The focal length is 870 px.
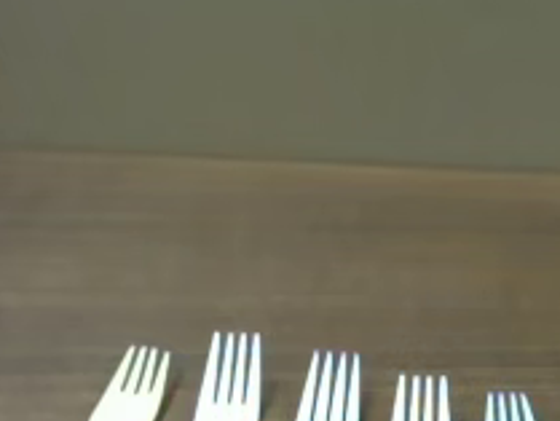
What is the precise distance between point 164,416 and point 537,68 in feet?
1.153

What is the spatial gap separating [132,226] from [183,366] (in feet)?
0.500

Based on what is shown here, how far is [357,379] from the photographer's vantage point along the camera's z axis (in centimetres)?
40.3

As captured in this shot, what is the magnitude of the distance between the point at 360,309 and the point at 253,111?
0.719ft

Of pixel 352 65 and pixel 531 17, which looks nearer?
pixel 531 17

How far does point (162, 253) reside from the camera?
52.7 centimetres

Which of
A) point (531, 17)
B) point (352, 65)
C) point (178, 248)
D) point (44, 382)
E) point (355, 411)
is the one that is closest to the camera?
point (355, 411)

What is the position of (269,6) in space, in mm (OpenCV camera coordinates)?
(-4, -134, 599)

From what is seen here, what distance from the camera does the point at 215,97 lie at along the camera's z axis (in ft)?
2.081

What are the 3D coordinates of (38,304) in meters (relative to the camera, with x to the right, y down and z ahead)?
(-0.120, 0.049, 0.481)

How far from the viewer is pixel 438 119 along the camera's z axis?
614mm

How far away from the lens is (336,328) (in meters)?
0.448

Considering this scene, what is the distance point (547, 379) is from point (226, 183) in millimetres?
283

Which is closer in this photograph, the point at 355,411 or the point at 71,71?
the point at 355,411

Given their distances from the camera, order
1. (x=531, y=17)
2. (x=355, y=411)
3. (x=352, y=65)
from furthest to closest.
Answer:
1. (x=352, y=65)
2. (x=531, y=17)
3. (x=355, y=411)

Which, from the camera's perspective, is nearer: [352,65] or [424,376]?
[424,376]

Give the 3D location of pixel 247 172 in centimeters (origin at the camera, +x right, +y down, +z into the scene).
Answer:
(-2.0, -2.6, 62.8)

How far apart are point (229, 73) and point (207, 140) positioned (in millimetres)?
54

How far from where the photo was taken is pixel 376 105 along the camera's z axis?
617 mm

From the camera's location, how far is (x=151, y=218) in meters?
0.567

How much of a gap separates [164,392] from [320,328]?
86 mm

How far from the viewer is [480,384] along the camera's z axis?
0.397 metres

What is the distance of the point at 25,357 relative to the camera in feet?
1.439
